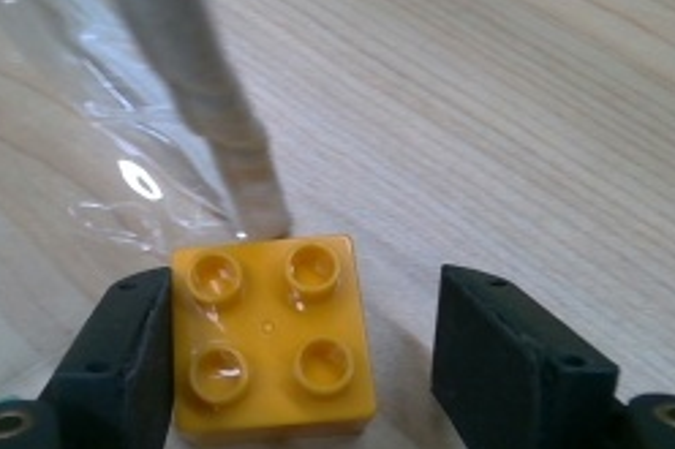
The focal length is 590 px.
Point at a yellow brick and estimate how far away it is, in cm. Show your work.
Position in the image: (273, 363)
Endpoints: (263, 243), (276, 433)
Apparent span = √((276 - 263)² + (433 - 243)²) = 190 px
True span ≈ 2.8 cm
Distance from the camera = focal length · true span / apparent span = 590 · 2.8 / 190 = 8.7 cm
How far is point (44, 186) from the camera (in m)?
0.132
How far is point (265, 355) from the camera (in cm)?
8.5
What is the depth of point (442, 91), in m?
0.136
